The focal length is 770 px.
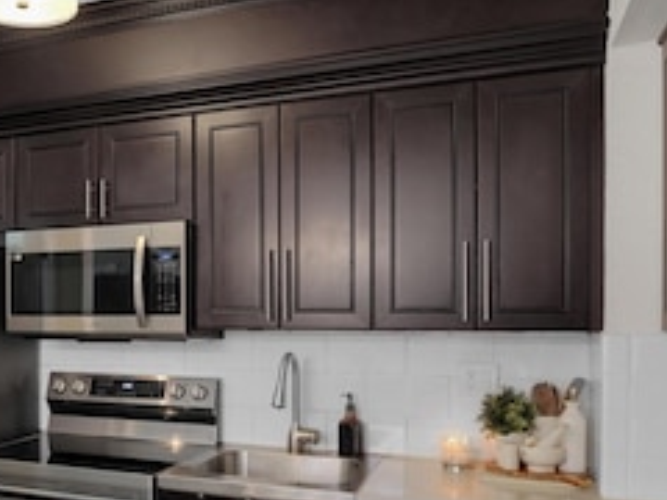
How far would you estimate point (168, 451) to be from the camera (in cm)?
297

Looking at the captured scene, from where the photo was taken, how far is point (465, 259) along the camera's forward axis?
2.60 meters

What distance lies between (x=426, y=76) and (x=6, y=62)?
1.58m

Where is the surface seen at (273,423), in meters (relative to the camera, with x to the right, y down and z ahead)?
(-0.25, 0.68, 2.97)

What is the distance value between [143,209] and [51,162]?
17.7 inches

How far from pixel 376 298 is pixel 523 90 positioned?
764 mm

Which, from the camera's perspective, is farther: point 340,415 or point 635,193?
point 340,415

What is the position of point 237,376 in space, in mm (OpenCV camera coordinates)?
(-393, 505, 3011)

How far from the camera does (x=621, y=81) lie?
8.38ft

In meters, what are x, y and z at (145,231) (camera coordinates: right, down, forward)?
(-0.69, -0.07, 2.73)

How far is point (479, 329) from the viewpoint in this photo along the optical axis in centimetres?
258

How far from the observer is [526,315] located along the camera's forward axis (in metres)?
2.56

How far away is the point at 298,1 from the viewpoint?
106 inches

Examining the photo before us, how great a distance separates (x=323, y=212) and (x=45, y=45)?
1257 mm

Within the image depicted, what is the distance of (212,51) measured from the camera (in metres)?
2.74

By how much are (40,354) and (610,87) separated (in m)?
2.31

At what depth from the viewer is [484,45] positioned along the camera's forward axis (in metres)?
2.58

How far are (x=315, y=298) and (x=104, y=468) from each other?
0.96 meters

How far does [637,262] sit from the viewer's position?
2.47 metres
